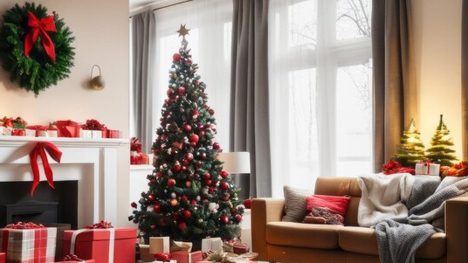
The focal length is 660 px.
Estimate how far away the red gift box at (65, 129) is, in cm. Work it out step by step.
Edge pixels: (54, 125), (80, 125)
Actual size ≈ 23.6 cm
Size in pixels = 80 - 54 = 26 px
Distance = focal length × actual size / size in pixels = 660 × 23.6 / 26 = 599.1 cm
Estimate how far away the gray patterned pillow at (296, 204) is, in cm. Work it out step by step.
Edge pixels: (296, 188), (296, 222)
Actual size ≈ 27.5 cm
Size in pixels = 222 - 188 = 34 px
Distance = focal length × actual size / size in pixels = 660 × 27.5 / 34 = 533.8 cm
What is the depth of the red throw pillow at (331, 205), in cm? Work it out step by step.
Edge pixels: (306, 201), (348, 206)
Actual size ≈ 34.0 cm
Size in pixels = √((348 - 306)² + (206 - 201)²) = 42 px
Distance = focal length × actual size / size in pixels = 660 × 34.0 / 42 = 534.3 cm
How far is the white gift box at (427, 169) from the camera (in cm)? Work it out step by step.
Edge pixels: (415, 168), (440, 169)
Actual size ≈ 20.2 cm
Size in pixels = √((440 - 415)² + (169 - 168)²) = 25 px
Distance = focal length × actual size / size in pixels = 660 × 20.2 / 25 = 533.3 cm
